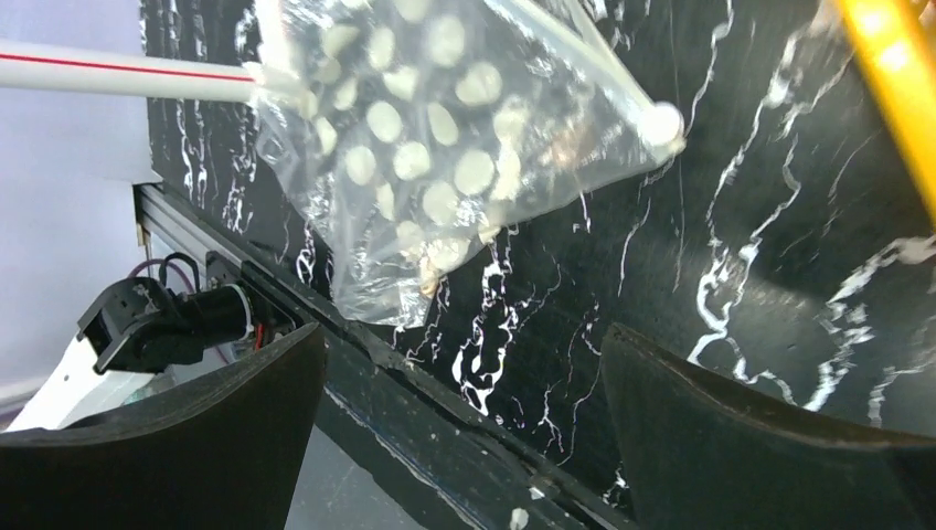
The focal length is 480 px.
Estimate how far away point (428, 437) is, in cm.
39.4
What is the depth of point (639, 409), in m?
0.11
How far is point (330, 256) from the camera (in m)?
0.43
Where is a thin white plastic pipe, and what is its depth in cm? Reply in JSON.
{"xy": [40, 66], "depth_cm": 26.5}
